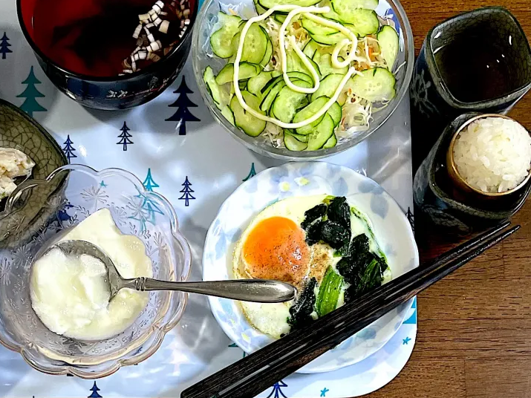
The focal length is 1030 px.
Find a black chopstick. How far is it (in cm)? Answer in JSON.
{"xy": [332, 318], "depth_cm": 61.0}
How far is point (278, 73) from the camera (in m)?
0.639
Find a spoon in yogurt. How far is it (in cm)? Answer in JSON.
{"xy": [199, 288], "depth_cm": 58.7}
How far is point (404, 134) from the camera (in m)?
0.668
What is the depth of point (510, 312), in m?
0.653
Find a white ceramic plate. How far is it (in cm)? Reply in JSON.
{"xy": [304, 186], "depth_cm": 65.3}
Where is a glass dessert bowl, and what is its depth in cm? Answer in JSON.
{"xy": [41, 230], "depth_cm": 63.3}
